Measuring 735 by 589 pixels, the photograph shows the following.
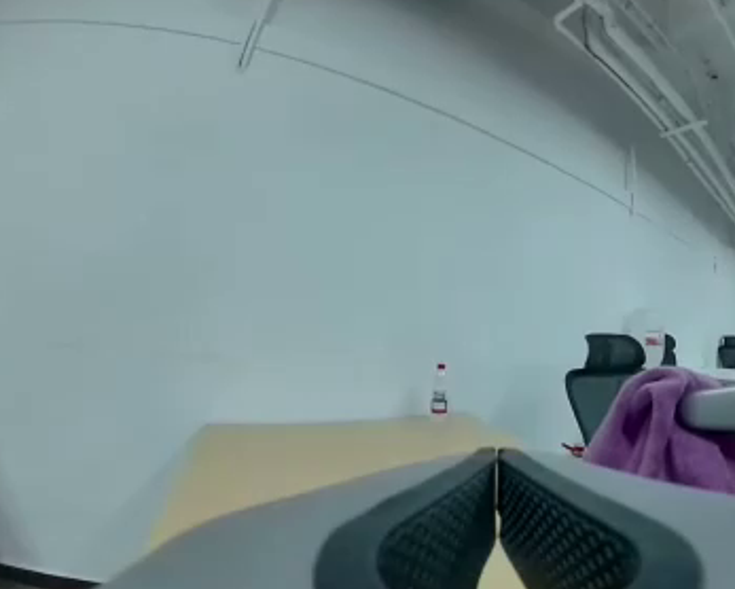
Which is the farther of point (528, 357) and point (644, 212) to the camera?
point (644, 212)

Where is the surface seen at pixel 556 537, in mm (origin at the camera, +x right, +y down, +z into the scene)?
(43, 66, 62)

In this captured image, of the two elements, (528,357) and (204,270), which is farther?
(528,357)

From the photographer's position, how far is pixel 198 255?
44.82 inches

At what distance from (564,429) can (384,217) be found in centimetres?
154.6

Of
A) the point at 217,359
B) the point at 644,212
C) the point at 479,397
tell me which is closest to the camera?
the point at 217,359

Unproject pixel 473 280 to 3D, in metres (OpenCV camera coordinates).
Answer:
(0.476, -0.064, 1.408)

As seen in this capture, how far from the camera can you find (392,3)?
4.420 feet

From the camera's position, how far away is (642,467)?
13.1 centimetres

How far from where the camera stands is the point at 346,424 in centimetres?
119.1

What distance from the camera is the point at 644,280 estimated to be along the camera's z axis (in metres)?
1.822

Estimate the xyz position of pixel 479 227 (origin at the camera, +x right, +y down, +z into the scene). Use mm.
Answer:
(516, -322, 1431)

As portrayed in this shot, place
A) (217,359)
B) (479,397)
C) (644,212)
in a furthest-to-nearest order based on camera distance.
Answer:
(644,212) > (479,397) > (217,359)

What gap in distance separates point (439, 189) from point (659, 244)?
2180 millimetres

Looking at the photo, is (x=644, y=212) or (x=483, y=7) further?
(x=644, y=212)

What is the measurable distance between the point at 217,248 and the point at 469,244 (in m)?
1.020

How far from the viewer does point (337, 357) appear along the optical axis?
4.074ft

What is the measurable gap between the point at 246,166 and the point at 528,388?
1612 millimetres

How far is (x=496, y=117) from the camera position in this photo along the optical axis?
58.51 inches

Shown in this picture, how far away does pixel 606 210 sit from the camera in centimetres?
171.8

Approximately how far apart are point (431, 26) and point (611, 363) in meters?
1.931

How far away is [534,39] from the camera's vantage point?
1.601m

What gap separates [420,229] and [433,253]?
0.376ft
